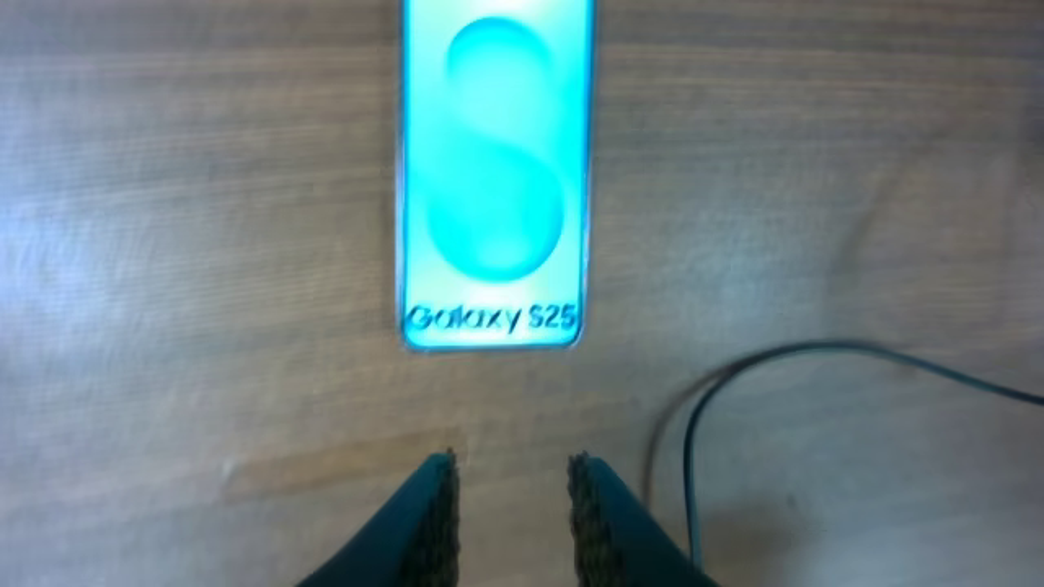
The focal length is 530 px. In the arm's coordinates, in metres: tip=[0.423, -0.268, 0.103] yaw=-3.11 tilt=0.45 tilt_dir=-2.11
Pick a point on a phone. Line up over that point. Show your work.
Phone: pixel (498, 54)
Going straight down, the gripper lands at: (445, 359)
Gap right in the image: about 0.018 m
Gap up in the image: about 0.112 m
Image right, in the arm's axes = (cos(yaw), sin(yaw)) = (cos(-3.11), sin(-3.11)) = (-1.000, -0.032)
Image up, in the arm's axes = (-sin(yaw), cos(yaw)) = (0.032, -1.000)
Move = gap right * image right + gap up * image up = 0.018 * (-1.000, -0.032) + 0.112 * (0.032, -1.000) = (-0.014, -0.113) m
Goal = tip + move = (0.423, -0.268) + (-0.014, -0.113) = (0.409, -0.381) m
Distance to move = sqrt((-0.014)^2 + (-0.113)^2) = 0.114 m
Already lined up (within 0.02 m)? 0.114 >= 0.02, so no
